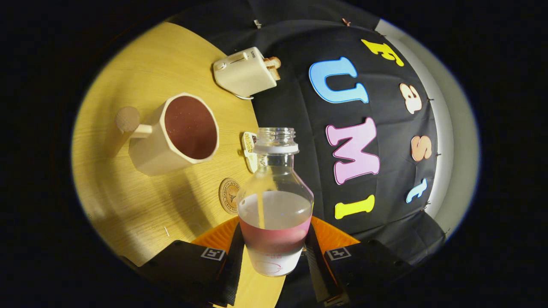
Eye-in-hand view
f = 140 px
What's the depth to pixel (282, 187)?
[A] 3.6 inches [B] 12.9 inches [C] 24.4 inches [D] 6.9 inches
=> A
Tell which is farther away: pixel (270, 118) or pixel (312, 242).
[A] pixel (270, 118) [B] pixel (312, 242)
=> A
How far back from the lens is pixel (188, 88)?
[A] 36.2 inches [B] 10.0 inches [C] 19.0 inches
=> B
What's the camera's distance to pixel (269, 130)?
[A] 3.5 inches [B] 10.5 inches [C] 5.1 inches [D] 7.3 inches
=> A
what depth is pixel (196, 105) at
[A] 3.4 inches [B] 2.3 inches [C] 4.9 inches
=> C
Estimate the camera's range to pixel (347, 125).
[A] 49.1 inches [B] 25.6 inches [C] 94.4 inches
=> B
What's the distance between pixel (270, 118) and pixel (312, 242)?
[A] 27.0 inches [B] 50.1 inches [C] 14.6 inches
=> A
